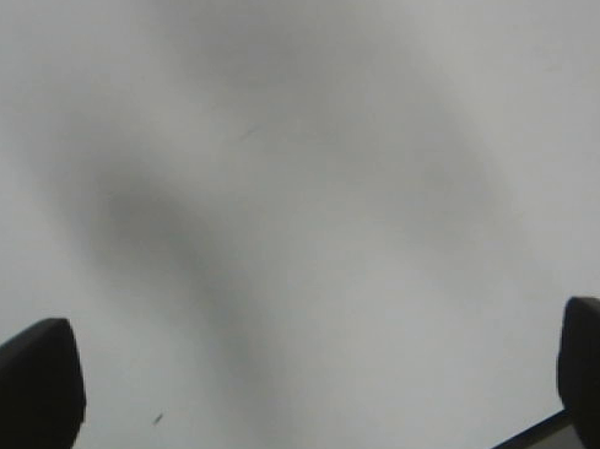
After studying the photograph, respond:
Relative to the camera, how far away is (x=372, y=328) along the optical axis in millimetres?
260

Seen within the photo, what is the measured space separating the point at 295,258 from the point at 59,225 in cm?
9.3

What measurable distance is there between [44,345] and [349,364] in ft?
0.56

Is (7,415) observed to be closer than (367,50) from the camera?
Yes

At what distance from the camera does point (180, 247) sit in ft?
0.81

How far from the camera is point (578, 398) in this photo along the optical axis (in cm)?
11.5

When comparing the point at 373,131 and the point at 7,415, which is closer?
the point at 7,415

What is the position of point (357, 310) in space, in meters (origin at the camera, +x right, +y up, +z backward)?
(0.025, -0.037, -0.258)

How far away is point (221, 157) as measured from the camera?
0.798ft

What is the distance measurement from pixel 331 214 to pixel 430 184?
4.3 centimetres

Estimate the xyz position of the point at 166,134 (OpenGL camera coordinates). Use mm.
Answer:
(-53, 36, -240)

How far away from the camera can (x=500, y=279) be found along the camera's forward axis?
262mm

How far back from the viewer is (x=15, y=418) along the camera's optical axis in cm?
10.0

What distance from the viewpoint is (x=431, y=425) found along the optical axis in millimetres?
269

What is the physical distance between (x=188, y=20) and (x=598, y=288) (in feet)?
0.69

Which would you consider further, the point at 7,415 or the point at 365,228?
the point at 365,228

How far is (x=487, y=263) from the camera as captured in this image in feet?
0.85

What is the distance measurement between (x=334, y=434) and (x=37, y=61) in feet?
0.63

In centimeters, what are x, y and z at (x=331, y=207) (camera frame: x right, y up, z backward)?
(1.3, 0.7, -25.1)

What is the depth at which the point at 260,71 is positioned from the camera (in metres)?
0.24

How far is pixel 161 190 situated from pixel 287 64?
0.233 feet
